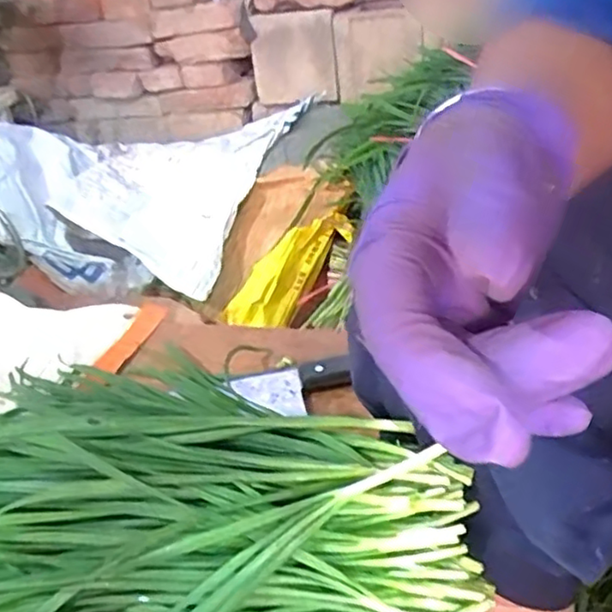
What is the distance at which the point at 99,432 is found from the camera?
44.5 cm

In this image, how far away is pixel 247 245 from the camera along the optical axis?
1.274 meters

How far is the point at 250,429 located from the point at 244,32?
1360 mm

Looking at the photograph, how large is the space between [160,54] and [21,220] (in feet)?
1.914

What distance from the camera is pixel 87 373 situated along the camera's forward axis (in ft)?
2.053

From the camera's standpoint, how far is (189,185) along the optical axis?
134.8 centimetres

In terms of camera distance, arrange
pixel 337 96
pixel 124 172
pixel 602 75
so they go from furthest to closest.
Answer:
pixel 337 96
pixel 124 172
pixel 602 75

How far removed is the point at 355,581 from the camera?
1.206 feet

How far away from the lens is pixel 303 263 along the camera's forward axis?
1012mm

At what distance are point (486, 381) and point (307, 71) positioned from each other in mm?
1465

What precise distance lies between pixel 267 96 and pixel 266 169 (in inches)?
11.56

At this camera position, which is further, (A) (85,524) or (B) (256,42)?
(B) (256,42)

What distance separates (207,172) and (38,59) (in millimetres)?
714

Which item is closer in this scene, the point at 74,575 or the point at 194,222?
the point at 74,575

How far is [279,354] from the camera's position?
0.624 meters

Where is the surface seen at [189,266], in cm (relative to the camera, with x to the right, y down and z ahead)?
(-20.5, -7.0, 118.3)

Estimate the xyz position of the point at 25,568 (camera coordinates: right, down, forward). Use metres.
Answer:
(-0.169, 0.159, 0.406)

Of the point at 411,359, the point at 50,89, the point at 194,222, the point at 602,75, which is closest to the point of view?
the point at 411,359

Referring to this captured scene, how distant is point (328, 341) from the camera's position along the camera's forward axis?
0.639 metres

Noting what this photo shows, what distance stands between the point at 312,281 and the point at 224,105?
774 millimetres

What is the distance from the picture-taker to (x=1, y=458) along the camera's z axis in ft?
1.624

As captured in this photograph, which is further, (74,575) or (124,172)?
(124,172)

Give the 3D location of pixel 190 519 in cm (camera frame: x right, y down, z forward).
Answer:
(-6.7, 12.5, 39.0)
